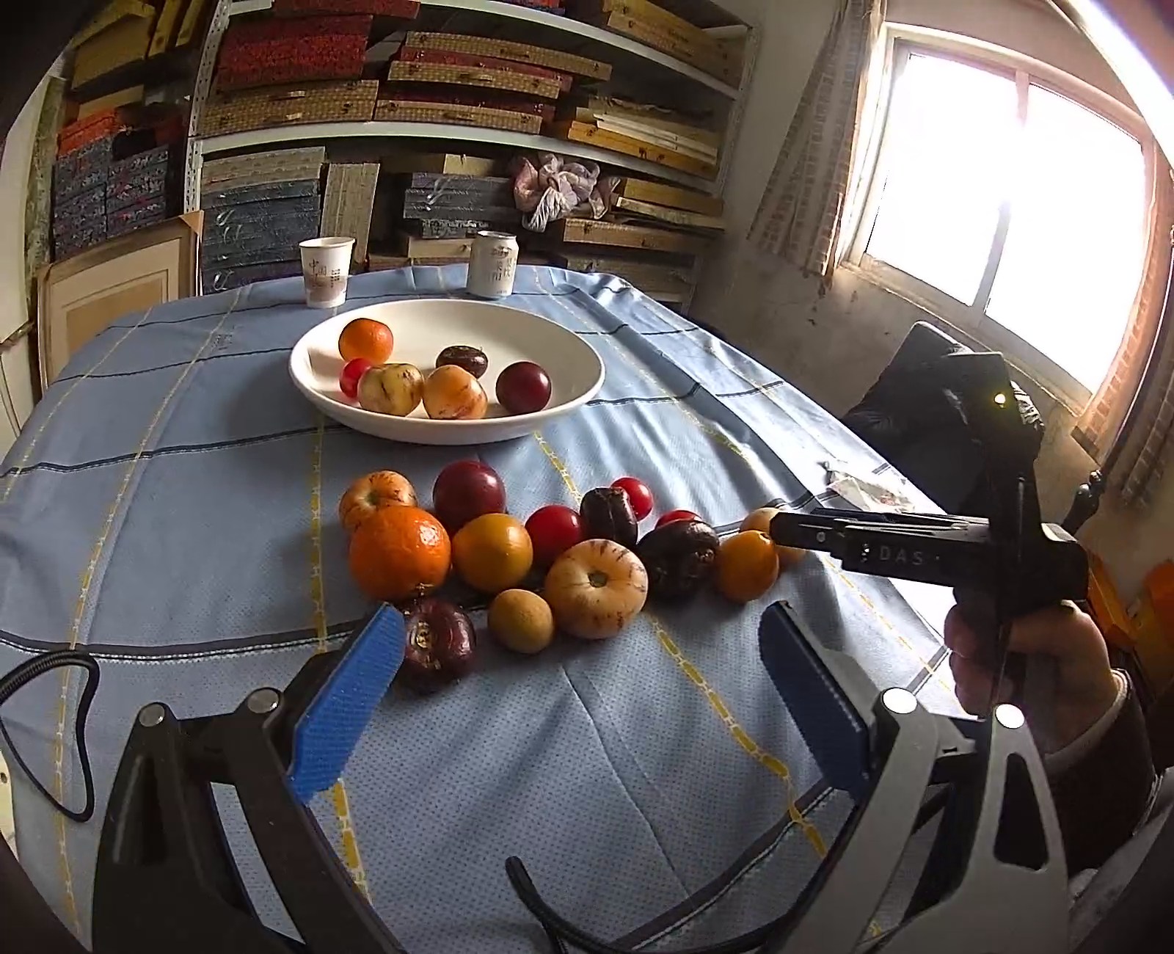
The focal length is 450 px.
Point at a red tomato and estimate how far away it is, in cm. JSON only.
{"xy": [556, 528], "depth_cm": 21.6}
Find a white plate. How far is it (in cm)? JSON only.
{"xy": [425, 326], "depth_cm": 41.5}
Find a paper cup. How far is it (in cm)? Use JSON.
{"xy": [323, 256], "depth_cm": 42.1}
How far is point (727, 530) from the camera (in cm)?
28.3
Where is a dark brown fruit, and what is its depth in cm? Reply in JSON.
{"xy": [679, 555], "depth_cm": 21.2}
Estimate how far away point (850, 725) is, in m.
0.062
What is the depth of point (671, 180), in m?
1.409
